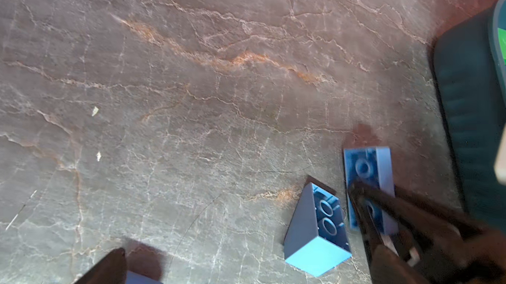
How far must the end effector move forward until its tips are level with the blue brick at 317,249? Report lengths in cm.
5.8 cm
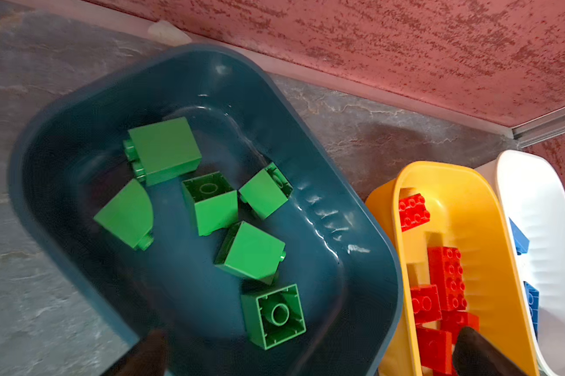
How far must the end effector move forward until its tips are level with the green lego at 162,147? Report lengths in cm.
13.1 cm
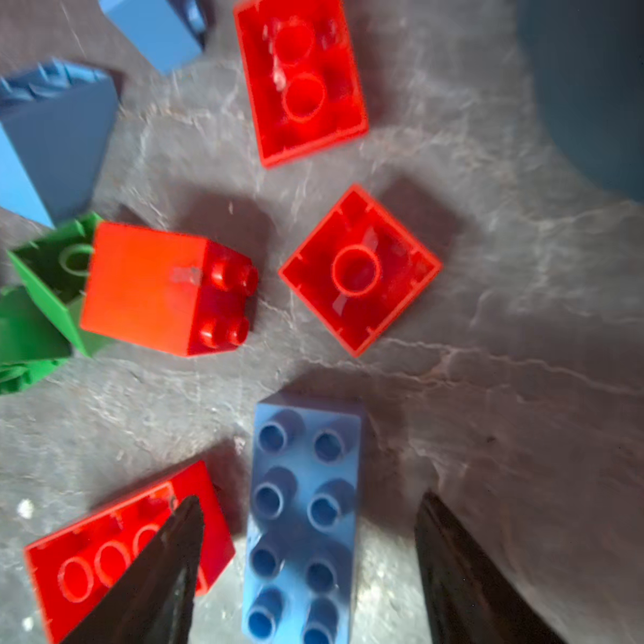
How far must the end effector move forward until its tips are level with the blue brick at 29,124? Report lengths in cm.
7.4 cm
